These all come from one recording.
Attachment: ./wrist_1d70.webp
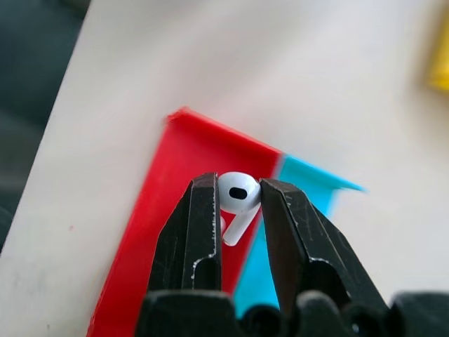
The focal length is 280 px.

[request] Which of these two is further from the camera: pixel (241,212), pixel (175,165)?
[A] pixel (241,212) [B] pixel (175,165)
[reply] B
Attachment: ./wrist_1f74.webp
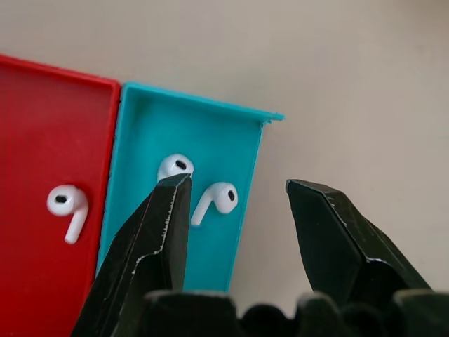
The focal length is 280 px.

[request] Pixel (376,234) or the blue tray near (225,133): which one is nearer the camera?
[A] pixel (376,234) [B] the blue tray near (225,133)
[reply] A
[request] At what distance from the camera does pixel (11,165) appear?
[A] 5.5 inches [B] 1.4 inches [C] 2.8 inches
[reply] A
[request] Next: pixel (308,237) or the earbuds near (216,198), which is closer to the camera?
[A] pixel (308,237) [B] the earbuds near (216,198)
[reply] A
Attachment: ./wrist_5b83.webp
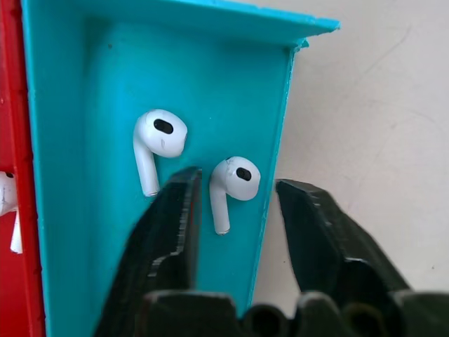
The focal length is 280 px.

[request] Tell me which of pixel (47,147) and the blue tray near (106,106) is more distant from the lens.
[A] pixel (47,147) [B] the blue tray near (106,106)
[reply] B
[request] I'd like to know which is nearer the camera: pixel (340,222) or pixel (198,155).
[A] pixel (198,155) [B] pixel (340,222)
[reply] B
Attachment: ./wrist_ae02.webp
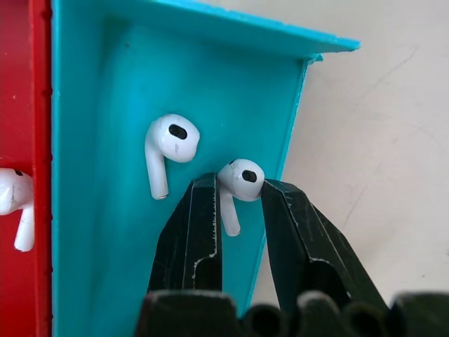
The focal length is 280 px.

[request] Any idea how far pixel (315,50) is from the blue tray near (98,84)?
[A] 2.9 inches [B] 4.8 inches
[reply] A
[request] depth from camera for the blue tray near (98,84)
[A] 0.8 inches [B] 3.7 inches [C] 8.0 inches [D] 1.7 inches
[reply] B
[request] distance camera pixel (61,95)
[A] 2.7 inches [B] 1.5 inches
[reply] A
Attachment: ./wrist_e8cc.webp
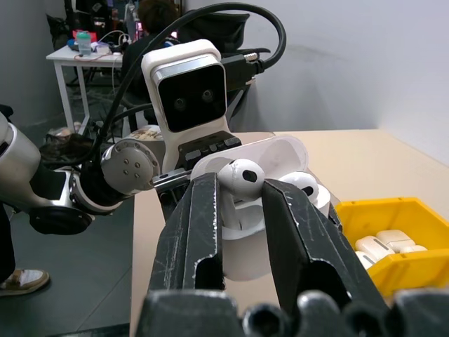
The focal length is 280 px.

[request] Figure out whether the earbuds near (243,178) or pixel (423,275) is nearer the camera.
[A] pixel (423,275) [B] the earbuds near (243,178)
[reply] B
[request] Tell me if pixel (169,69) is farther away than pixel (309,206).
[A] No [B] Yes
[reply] B
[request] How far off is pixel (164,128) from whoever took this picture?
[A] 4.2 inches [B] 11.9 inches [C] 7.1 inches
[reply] C
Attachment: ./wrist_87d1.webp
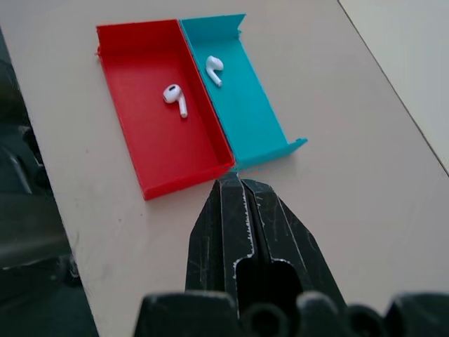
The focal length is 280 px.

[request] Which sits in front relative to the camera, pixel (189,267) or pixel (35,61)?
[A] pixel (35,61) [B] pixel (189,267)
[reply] B
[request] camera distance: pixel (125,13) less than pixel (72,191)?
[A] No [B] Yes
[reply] A
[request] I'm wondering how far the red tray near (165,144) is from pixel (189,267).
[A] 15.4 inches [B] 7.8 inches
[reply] B
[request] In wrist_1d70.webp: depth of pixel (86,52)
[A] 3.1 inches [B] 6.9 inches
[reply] B
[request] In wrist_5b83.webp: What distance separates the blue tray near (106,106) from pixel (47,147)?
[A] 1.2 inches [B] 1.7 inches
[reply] A
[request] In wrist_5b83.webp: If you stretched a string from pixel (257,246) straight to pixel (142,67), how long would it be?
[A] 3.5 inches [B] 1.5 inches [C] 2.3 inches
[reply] A
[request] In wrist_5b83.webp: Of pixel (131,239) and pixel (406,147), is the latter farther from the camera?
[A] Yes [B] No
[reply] A
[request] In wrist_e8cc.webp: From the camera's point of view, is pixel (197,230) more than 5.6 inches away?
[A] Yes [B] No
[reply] B
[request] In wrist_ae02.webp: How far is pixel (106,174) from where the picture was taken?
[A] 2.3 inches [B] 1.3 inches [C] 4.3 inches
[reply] C
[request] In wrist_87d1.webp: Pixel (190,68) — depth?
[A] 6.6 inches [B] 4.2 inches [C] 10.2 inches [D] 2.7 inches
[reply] C
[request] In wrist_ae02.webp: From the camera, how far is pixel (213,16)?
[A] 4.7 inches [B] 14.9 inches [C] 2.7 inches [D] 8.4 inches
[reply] C
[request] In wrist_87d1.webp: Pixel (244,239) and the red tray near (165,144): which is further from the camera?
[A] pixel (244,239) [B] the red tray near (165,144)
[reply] B
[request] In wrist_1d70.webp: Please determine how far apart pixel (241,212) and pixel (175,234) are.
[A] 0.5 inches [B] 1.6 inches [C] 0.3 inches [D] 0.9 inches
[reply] B
